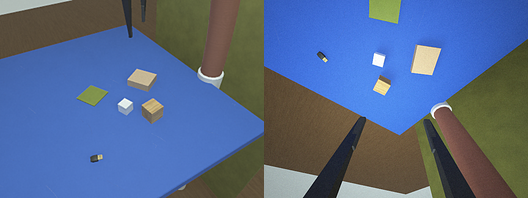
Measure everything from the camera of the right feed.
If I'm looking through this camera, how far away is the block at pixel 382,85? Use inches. 12.5 in
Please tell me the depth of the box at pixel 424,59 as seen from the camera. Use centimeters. 29.4 cm
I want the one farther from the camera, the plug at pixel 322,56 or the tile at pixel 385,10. the plug
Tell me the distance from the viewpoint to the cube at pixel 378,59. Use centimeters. 28.6 cm
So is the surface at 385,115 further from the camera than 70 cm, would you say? no
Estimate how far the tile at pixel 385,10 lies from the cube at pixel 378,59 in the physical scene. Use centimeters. 12.2 cm
